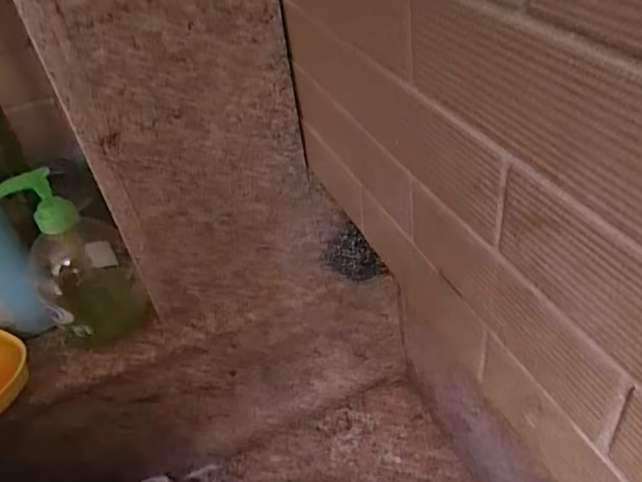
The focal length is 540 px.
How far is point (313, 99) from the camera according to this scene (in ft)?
1.412

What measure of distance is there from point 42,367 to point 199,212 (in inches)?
7.78

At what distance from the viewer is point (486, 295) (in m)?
0.256

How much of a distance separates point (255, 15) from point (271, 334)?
302mm

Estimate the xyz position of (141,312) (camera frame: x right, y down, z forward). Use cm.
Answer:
(-16.5, 6.6, 51.2)

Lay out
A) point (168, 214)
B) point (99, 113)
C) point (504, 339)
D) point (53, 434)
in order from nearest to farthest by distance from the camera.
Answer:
point (504, 339) → point (99, 113) → point (168, 214) → point (53, 434)

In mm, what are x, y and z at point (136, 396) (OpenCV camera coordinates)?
(-176, 149, 532)

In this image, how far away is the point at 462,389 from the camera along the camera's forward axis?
0.520 metres

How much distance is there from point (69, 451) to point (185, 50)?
1.324 ft

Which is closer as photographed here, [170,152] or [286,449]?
[170,152]

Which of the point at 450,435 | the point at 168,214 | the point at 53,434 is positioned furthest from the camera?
the point at 450,435

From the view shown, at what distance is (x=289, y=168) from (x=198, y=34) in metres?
0.139

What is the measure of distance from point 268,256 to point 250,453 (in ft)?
0.847

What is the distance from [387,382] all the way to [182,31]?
1.622 ft

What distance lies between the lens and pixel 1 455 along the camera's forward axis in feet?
1.757

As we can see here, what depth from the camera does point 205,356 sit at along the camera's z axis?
0.534 m

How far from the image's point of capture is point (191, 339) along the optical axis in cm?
50.2

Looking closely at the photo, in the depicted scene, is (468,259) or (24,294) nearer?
(468,259)

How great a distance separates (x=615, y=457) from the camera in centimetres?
20.4

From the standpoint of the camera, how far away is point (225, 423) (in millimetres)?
616

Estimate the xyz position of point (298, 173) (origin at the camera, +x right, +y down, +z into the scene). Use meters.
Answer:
(-0.020, -0.061, 0.495)

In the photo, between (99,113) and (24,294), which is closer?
(99,113)

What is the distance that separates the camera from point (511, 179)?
0.207m
